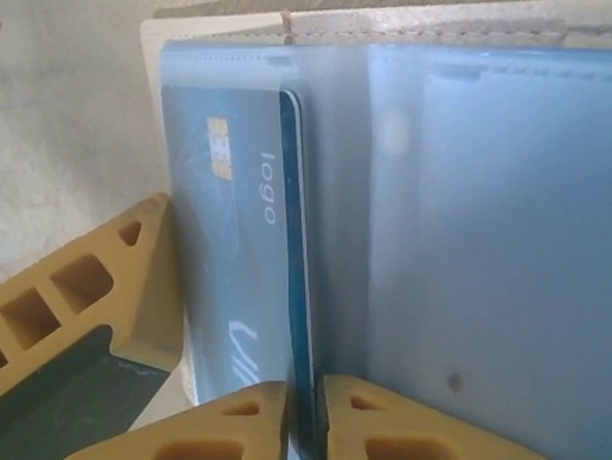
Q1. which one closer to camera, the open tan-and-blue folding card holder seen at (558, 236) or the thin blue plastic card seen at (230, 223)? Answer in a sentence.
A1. Of the open tan-and-blue folding card holder seen at (558, 236) and the thin blue plastic card seen at (230, 223), the shallower in depth is the open tan-and-blue folding card holder.

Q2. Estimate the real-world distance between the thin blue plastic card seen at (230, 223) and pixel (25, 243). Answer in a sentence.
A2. Going straight from the thin blue plastic card seen at (230, 223) to pixel (25, 243) covers 28.5 cm.

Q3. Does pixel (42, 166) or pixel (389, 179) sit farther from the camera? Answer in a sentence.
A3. Comparing how far pixel (42, 166) and pixel (389, 179) are from the camera, the farther is pixel (42, 166).

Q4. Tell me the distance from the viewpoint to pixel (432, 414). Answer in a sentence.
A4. The range from the camera to pixel (432, 414) is 7.7 cm.

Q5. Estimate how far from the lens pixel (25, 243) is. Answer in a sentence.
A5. From the viewpoint of this photo, pixel (25, 243) is 33.8 cm away.

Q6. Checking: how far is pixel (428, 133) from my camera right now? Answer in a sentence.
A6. Pixel (428, 133) sits 6.7 cm from the camera.

